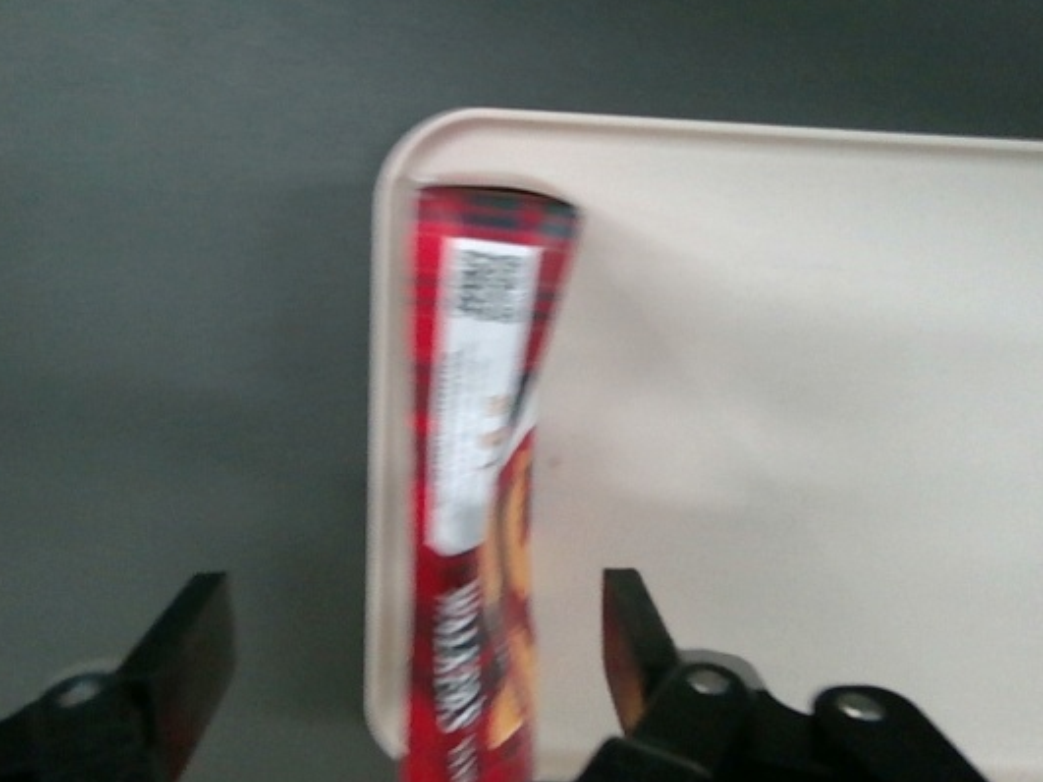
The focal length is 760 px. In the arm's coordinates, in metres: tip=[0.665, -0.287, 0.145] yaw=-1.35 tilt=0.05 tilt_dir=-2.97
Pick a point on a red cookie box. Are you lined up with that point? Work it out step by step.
Red cookie box: pixel (478, 507)
Where the gripper would land: (416, 543)
Gap right in the image ≈ 0.015 m
Gap up in the image ≈ 0.009 m
Image right, in the arm's axes = (cos(yaw), sin(yaw)) = (cos(-1.35), sin(-1.35)) = (0.219, -0.976)
Image up, in the arm's axes = (-sin(yaw), cos(yaw)) = (0.976, 0.219)
Move = gap right · image right + gap up · image up = 0.015 · (0.219, -0.976) + 0.009 · (0.976, 0.219) = (0.012, -0.013) m
New position = tip + move = (0.665, -0.287) + (0.012, -0.013) = (0.677, -0.300) m
Distance to move = √(0.012² + (-0.013)²) = 0.018 m
Lined up (within 0.02 m)? 0.018 < 0.02, so yes
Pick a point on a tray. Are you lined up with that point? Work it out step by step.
Tray: pixel (814, 431)
Where the gripper would land: (416, 543)
Gap right in the image ≈ 0.144 m
Gap up in the image ≈ -0.011 m (measured parallel to the ground, though from here the point appears above the landing spot)
Image right, in the arm's axes = (cos(yaw), sin(yaw)) = (cos(-1.35), sin(-1.35)) = (0.219, -0.976)
Image up, in the arm's axes = (-sin(yaw), cos(yaw)) = (0.976, 0.219)
Move = gap right · image right + gap up · image up = 0.144 · (0.219, -0.976) + (-0.011) · (0.976, 0.219) = (0.021, -0.143) m
New position = tip + move = (0.665, -0.287) + (0.021, -0.143) = (0.686, -0.430) m
Distance to move = √(0.021² + (-0.143)²) = 0.145 m
Lined up (within 0.02 m)? 0.145 ≥ 0.02, so no
